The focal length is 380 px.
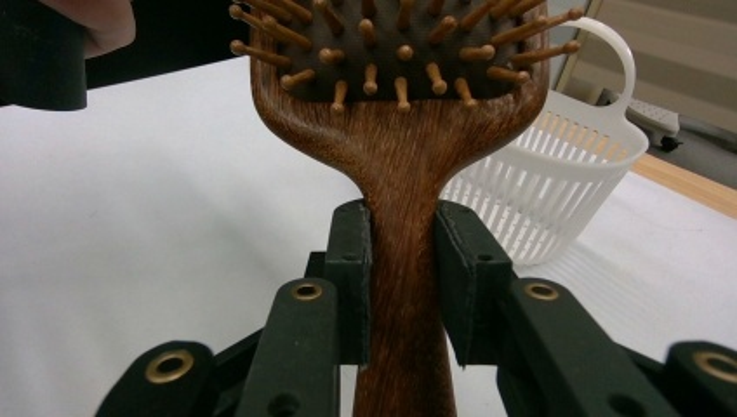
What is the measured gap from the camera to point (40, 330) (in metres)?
0.206

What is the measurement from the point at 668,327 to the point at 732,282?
8.1 cm

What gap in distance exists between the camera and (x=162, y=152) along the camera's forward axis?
13.32 inches

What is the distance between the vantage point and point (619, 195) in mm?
336

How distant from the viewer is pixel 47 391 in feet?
0.603

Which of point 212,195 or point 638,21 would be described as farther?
point 638,21

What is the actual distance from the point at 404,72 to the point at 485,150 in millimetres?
26

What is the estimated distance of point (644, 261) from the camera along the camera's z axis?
27.8cm

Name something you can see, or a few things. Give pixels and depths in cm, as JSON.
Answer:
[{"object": "handle", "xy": [404, 287], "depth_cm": 8.3}]

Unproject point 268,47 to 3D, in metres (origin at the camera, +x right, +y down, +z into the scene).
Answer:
(-0.023, -0.037, 0.087)

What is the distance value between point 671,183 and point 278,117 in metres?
0.448

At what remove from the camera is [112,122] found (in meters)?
0.370

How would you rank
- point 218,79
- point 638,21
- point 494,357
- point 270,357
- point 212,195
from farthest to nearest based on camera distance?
point 638,21 → point 218,79 → point 212,195 → point 494,357 → point 270,357

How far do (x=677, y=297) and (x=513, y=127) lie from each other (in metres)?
0.257

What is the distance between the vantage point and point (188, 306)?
223 mm

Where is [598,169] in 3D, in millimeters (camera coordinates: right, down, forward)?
(123, -21, 200)

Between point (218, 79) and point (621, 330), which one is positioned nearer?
point (621, 330)

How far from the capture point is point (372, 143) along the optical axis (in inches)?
3.35
